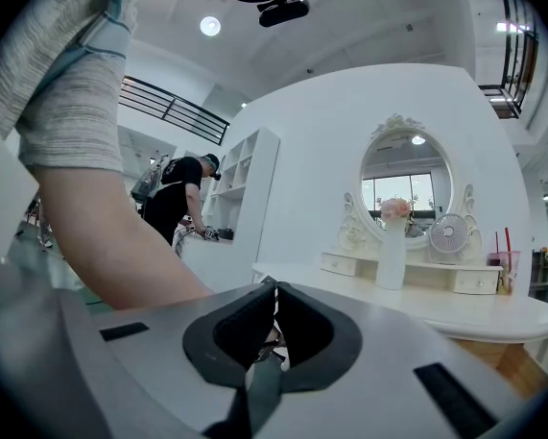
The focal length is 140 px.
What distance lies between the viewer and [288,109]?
1.396m

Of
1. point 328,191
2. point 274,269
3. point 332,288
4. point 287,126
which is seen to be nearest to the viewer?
point 332,288

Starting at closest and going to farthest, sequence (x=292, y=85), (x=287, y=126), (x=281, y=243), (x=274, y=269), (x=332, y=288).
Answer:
1. (x=332, y=288)
2. (x=274, y=269)
3. (x=281, y=243)
4. (x=287, y=126)
5. (x=292, y=85)

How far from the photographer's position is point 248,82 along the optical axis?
3466 mm

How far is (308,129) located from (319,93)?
0.465 metres

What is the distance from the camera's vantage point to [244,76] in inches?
128.86

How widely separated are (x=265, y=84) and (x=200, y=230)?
5.334 m

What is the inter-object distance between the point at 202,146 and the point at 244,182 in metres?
2.433

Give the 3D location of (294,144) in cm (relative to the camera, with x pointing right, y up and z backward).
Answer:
(18.0, 66.8, -118.6)

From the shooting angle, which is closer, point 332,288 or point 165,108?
point 332,288

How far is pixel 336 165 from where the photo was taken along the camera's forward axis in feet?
2.744

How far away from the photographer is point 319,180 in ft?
3.014

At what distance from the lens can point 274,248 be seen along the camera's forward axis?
1.118 meters

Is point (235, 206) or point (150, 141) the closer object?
point (235, 206)

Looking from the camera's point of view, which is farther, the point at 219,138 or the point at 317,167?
the point at 219,138

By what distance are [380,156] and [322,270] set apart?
2.258ft

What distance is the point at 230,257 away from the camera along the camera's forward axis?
1.129m

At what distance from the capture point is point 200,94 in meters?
2.955

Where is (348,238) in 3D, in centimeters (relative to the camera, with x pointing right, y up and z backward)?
(37.8, -10.0, -68.3)

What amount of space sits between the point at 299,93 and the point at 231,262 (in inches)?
75.08

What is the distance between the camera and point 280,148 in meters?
1.322

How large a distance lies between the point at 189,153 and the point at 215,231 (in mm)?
2613

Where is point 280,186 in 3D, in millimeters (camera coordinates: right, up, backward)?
(57, 276, -1199)
